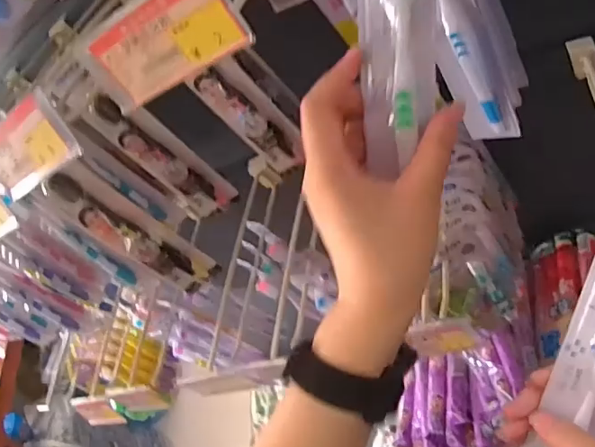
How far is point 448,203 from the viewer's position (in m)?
0.500

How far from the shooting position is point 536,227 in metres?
0.813

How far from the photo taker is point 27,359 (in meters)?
1.587

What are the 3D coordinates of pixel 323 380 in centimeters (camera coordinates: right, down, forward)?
(1.1, 8.1, 28.3)

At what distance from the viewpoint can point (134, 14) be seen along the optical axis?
8.34 inches

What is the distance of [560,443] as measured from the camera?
242 millimetres

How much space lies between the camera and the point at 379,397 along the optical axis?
0.296 metres

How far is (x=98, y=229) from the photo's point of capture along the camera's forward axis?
17.04 inches

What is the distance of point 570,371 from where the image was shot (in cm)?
25.2

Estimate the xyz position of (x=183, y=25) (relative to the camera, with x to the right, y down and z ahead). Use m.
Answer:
(-0.050, -0.079, 0.212)

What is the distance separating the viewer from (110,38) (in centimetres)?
22.4
